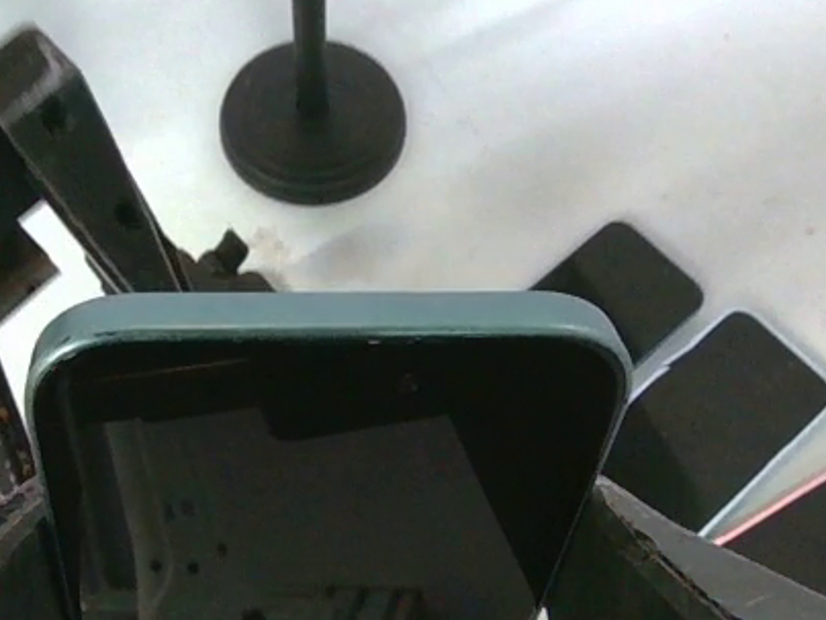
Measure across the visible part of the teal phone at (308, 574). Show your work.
True size ~ 6.8 cm
Endpoints: (61, 576), (554, 573)
Apparent size = sqrt((554 - 61)**2 + (576 - 573)**2) = 493 px
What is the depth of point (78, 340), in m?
0.092
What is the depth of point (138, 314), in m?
0.095
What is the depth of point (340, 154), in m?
0.520
